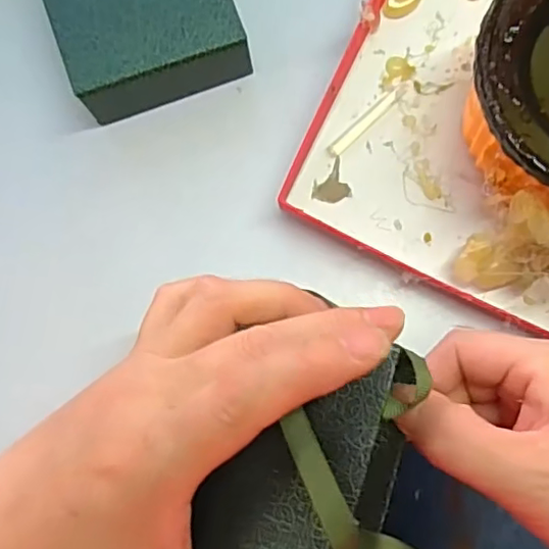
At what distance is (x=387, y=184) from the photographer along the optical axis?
326mm

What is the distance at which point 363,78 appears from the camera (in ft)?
1.081

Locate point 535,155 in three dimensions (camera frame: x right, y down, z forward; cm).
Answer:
(11.0, -5.0, 24.5)

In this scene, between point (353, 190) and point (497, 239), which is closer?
point (497, 239)

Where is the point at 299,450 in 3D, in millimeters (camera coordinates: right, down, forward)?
(9, 59, 203)

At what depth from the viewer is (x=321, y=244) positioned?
331 mm

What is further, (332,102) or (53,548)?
(332,102)

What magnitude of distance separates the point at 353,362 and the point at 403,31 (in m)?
0.227

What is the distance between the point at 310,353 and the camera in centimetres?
17.5

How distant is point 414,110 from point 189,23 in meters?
0.127

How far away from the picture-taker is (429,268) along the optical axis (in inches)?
12.40

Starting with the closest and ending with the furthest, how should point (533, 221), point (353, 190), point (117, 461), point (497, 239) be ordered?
point (117, 461), point (533, 221), point (497, 239), point (353, 190)

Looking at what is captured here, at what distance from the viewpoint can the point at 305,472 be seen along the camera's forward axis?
0.198 meters

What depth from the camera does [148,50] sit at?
316mm

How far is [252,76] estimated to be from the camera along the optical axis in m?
0.347

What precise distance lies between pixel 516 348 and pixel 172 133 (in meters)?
0.221

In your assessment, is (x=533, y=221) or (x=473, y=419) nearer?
(x=473, y=419)

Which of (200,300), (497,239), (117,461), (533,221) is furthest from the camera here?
(497,239)

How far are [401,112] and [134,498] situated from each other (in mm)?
237

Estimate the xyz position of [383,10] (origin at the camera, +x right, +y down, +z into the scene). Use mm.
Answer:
(60, -145, 327)

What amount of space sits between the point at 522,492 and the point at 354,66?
23.4 centimetres

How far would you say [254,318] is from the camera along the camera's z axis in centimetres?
22.0

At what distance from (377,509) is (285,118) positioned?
0.215 metres
